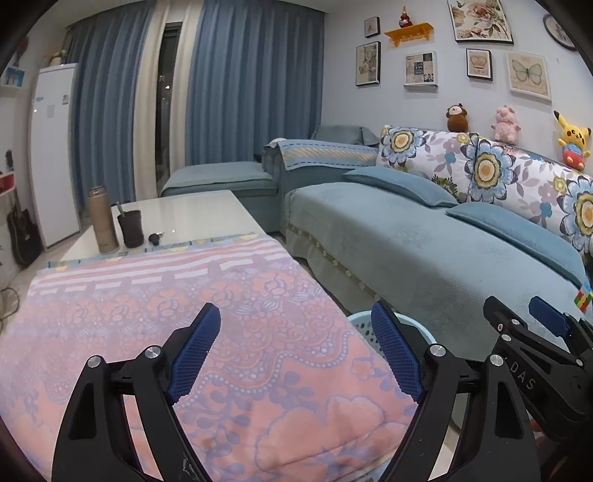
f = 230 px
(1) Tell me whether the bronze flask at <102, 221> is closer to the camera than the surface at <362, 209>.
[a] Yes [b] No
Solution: a
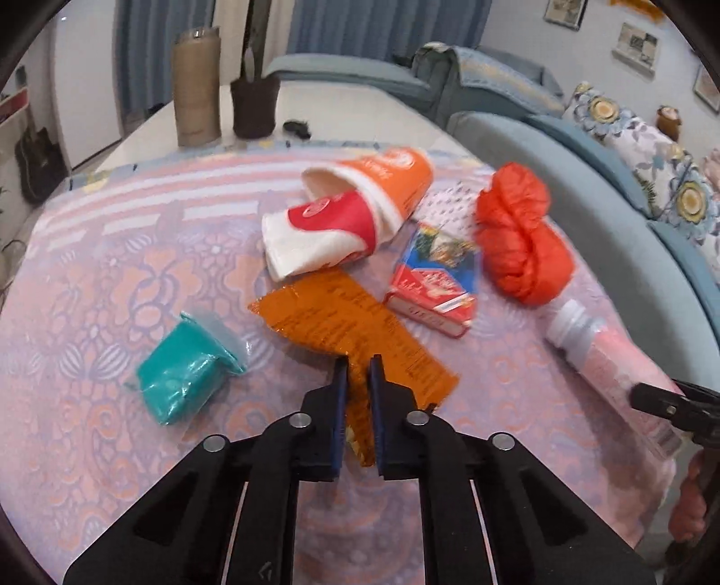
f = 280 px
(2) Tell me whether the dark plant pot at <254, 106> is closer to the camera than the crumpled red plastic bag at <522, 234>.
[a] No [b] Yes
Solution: a
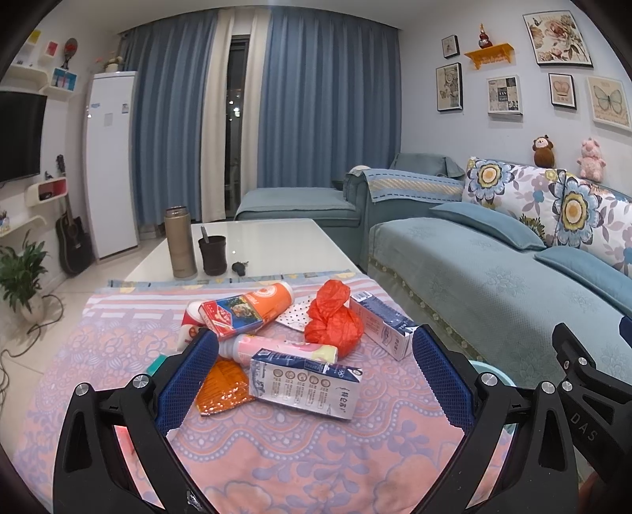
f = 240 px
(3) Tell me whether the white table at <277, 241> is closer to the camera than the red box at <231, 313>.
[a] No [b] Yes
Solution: a
